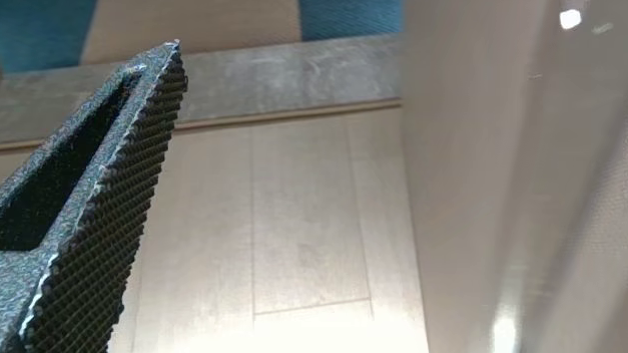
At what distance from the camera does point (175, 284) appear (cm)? That's 120 centimetres.
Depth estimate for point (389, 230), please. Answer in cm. Roughly 121 centimetres from the viewpoint.
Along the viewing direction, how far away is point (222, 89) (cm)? It's 149 centimetres away.
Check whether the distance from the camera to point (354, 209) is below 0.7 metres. no
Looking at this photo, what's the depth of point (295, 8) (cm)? That's 167 centimetres.
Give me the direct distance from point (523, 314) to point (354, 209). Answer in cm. Approximately 85 centimetres.
